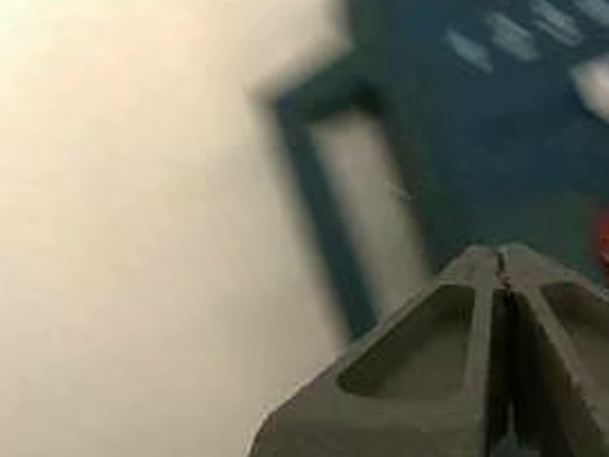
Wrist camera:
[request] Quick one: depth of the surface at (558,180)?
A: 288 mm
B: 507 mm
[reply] A: 288 mm
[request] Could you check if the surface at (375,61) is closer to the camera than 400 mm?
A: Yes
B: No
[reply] A: Yes
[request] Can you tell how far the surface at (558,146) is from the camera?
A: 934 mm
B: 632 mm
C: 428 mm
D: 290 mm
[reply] D: 290 mm
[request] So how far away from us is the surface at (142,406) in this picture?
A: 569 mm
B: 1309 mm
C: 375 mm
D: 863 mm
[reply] C: 375 mm
